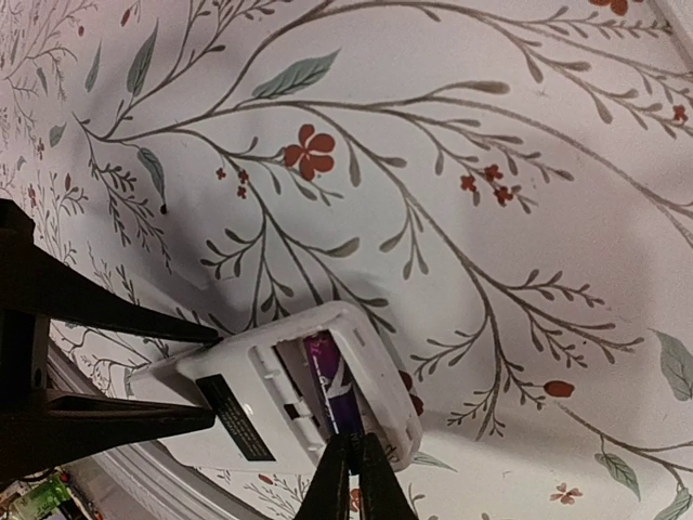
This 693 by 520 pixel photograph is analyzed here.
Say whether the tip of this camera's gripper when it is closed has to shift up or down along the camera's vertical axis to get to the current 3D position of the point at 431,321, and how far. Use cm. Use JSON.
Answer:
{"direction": "up", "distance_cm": 3.6}

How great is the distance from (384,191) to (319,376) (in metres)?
0.05

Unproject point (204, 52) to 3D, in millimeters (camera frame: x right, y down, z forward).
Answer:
(-47, -67, 103)

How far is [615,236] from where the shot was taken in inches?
2.70

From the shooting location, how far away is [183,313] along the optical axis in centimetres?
14.0

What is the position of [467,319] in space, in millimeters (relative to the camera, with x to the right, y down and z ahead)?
(30, 15, 90)

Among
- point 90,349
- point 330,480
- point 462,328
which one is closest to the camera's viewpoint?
point 330,480

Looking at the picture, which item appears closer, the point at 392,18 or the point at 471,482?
the point at 392,18

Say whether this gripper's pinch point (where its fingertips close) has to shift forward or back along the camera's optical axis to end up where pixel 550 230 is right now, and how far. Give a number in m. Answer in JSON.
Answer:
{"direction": "back", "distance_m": 0.018}

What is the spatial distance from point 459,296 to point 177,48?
0.405 ft

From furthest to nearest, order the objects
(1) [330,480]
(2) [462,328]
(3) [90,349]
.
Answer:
(3) [90,349] > (2) [462,328] > (1) [330,480]

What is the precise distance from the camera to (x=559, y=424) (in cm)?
8.5

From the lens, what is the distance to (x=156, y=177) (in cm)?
12.7

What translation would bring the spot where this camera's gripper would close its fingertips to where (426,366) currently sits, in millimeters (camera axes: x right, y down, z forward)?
(20, -22, 5)

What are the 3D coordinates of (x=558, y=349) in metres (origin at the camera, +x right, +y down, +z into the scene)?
(0.053, 0.023, 0.081)

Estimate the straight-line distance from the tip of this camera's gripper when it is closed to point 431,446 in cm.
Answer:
2.9

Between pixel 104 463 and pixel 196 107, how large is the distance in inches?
14.85

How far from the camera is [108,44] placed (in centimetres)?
12.4

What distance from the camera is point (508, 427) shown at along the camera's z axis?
9.2 cm

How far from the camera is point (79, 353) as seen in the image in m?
0.22

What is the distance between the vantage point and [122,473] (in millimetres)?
262

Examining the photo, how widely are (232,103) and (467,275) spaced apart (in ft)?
0.28

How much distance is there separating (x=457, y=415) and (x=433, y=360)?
20 millimetres

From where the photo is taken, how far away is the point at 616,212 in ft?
0.22

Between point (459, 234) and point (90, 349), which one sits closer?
point (459, 234)

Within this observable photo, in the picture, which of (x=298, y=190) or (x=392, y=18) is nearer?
(x=392, y=18)

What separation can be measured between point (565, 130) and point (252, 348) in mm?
99
